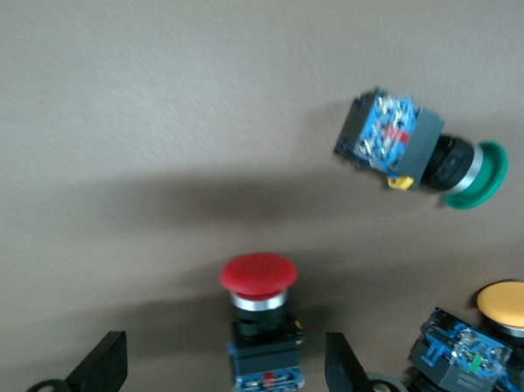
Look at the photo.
**Question:** Swiping on a touchscreen showing this image from the red-capped button at column 256, row 275 straight over to the orange-yellow-capped button at column 501, row 299, would the swipe go right or left?
**Answer:** Right.

**Question:** When the wrist drifts left in the image from above the red-capped button at column 256, row 275, is it going toward or away from the orange-yellow-capped button at column 501, row 299?
**Answer:** Away from.

